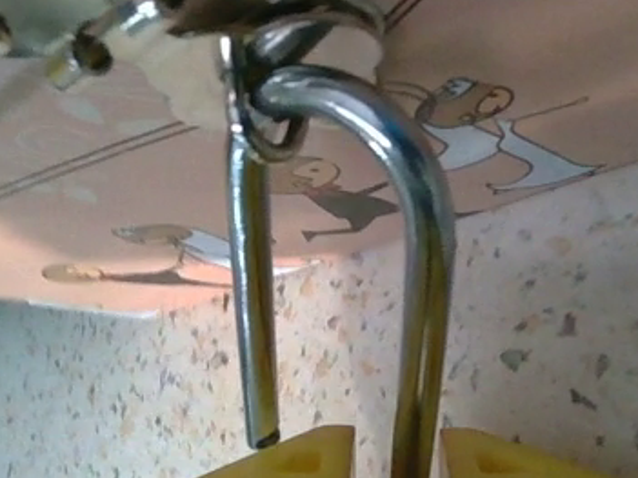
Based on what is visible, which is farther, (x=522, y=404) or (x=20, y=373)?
(x=20, y=373)

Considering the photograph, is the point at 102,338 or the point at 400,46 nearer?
the point at 400,46

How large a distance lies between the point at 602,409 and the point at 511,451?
17mm

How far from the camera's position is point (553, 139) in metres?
0.086

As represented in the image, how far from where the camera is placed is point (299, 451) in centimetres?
8.6

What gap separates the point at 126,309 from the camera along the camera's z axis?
166 mm

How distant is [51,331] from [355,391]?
12.3cm

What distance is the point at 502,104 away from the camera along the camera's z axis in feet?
0.255

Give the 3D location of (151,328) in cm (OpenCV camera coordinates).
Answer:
(-3.9, 2.1, 17.5)

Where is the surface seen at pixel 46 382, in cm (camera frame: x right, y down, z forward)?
(-7.6, 4.0, 20.9)

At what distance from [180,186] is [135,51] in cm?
3.7

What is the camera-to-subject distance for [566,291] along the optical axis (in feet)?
0.321

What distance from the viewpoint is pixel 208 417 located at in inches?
5.99

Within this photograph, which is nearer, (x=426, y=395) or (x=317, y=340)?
(x=426, y=395)

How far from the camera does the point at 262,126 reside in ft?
0.219

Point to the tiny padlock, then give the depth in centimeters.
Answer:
[422, 306], 6.9 centimeters

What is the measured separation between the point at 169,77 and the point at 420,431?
45 mm

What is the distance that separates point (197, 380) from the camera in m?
0.157
